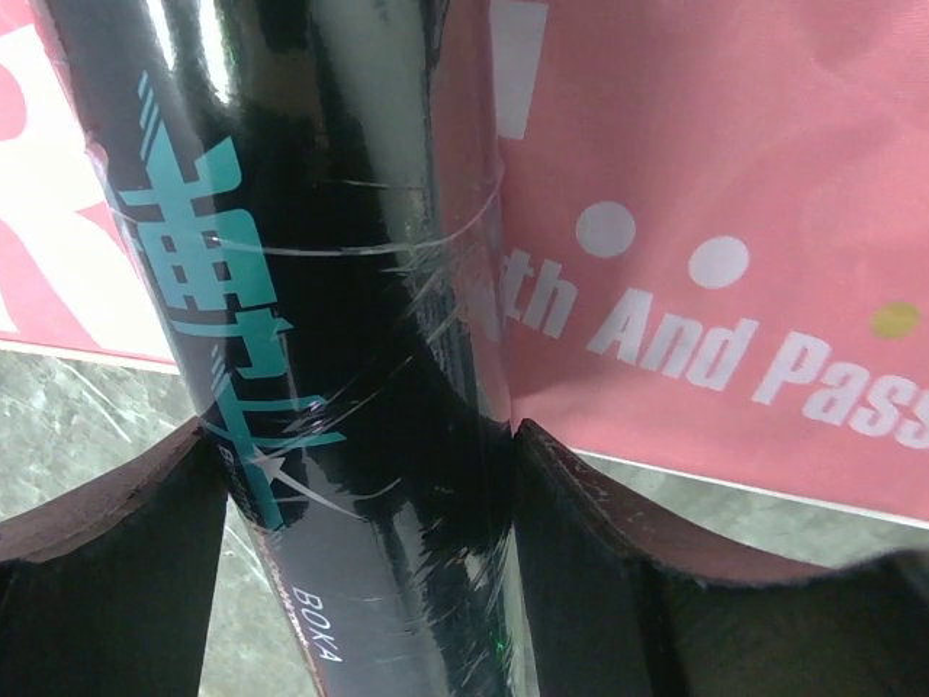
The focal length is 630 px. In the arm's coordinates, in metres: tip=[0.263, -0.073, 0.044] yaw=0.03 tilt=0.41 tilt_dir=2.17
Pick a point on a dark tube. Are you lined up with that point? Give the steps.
Dark tube: at (288, 116)
Going straight down, the gripper lands at: (377, 425)
Gap right in the picture ≈ -0.002 m
Gap up in the picture ≈ 0.076 m
Picture right, in the arm's axes = (cos(yaw), sin(yaw)) = (cos(0.03), sin(0.03)) = (1.000, 0.030)
Picture up, in the arm's axes = (-sin(yaw), cos(yaw)) = (-0.030, 1.000)
Move = gap right × picture right + gap up × picture up = -0.002 × (1.000, 0.030) + 0.076 × (-0.030, 1.000) = (-0.004, 0.076) m
Target = tip + move = (0.263, -0.073) + (-0.004, 0.076) = (0.259, 0.003) m
Distance to move = √((-0.004)² + 0.076²) = 0.076 m
Lined up (within 0.02 m)? 0.076 ≥ 0.02, so no
